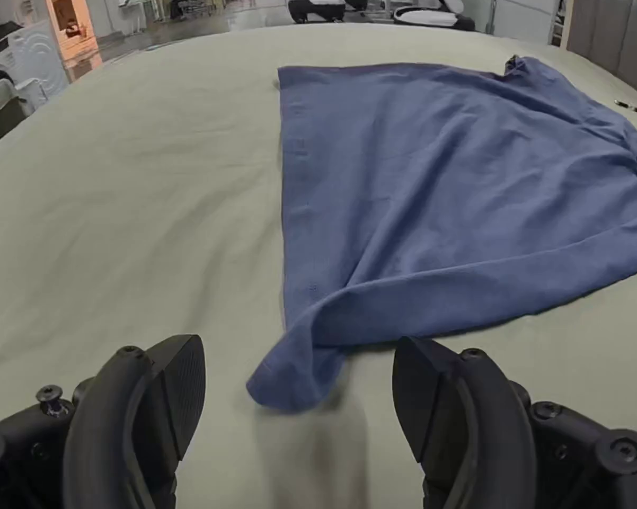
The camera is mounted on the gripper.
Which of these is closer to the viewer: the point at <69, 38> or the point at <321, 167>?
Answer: the point at <321, 167>
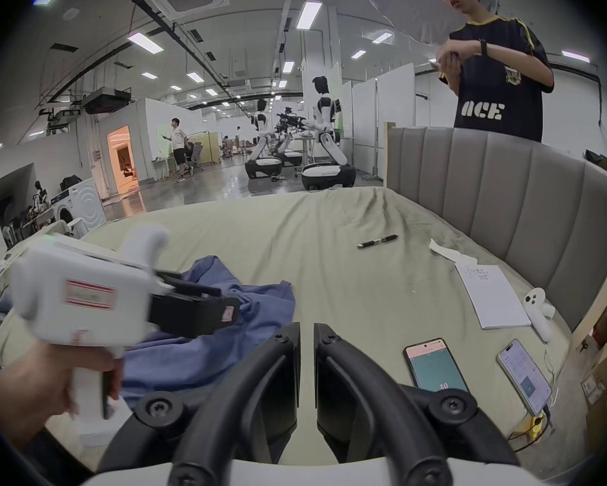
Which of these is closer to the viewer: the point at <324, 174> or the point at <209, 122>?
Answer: the point at <324, 174>
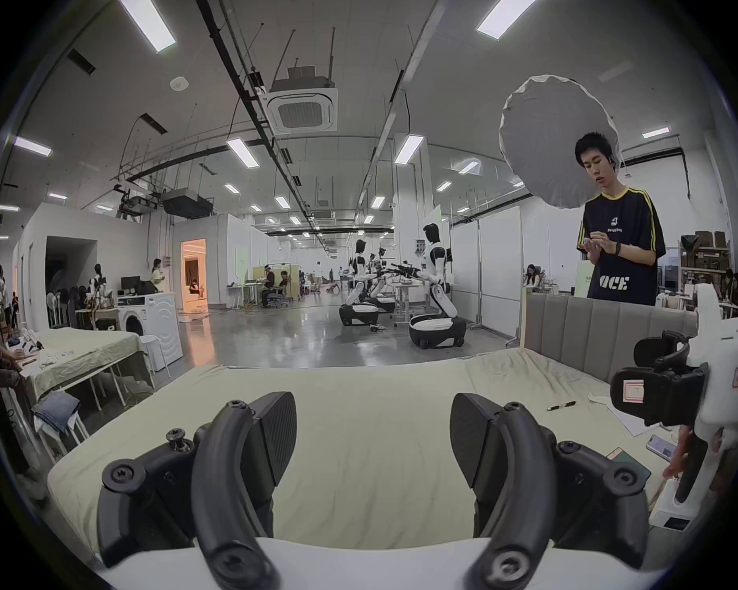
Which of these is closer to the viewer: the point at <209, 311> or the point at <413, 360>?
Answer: the point at <413, 360>
